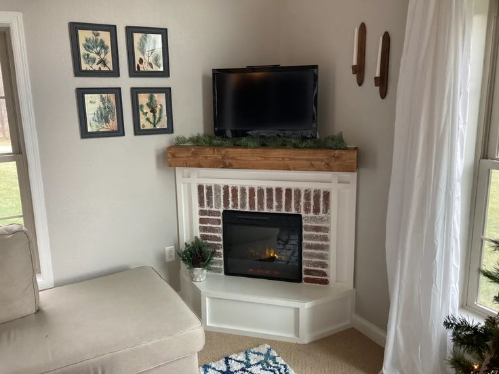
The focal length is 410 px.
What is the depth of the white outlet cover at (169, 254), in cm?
317.2
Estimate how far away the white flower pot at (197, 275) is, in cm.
295.3
